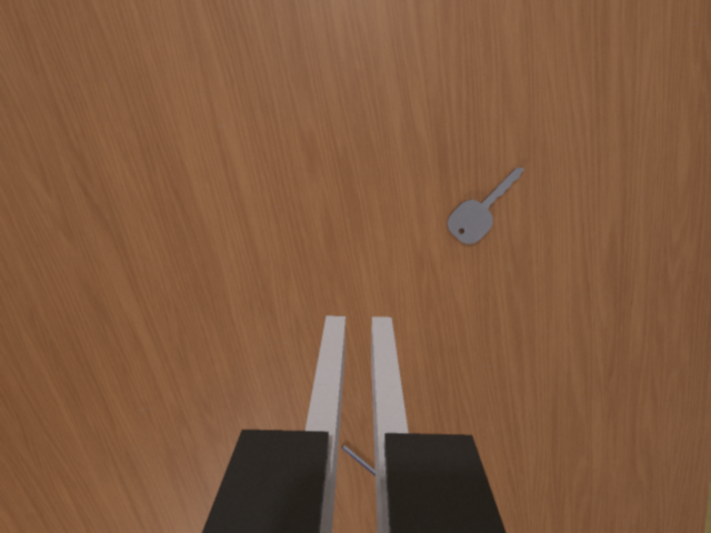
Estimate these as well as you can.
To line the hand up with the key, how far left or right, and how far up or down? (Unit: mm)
77 right and 6 up
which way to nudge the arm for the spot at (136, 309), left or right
left
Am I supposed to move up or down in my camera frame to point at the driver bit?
down
